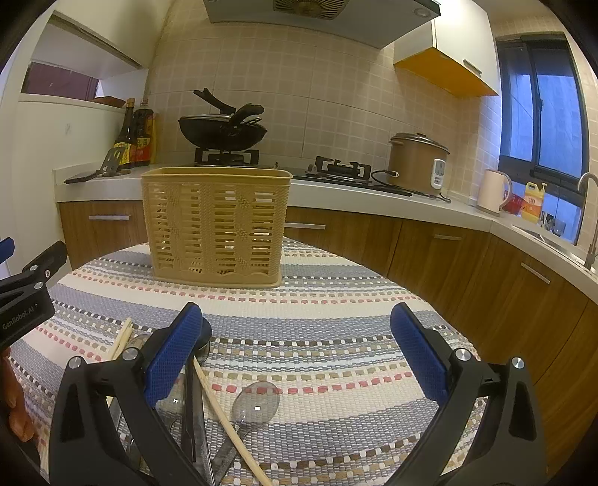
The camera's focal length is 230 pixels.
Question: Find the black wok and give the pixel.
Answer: <222, 131>

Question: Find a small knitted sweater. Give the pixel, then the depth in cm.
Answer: Not in this picture.

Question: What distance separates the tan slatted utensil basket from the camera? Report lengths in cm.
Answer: About 25.1 centimetres.

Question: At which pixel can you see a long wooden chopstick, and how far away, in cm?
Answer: <222, 415>, 12.8 centimetres

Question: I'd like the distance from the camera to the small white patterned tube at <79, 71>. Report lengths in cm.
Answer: Not found.

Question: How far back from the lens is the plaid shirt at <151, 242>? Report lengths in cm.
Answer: No plaid shirt visible.

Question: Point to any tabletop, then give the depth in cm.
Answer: <336, 336>, 23.1 centimetres

